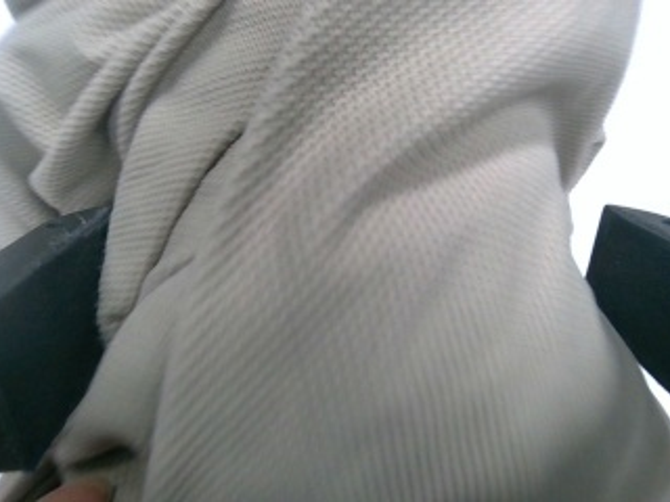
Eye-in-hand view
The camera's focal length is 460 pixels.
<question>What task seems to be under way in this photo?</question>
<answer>Handling or gripping fabric</answer>
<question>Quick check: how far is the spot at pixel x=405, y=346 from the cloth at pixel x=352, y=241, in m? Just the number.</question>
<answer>0.016</answer>
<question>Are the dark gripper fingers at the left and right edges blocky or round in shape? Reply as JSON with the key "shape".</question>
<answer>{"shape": "blocky"}</answer>
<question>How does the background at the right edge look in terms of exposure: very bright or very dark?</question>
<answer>Very bright</answer>
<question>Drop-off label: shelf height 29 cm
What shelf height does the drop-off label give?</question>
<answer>29 cm</answer>
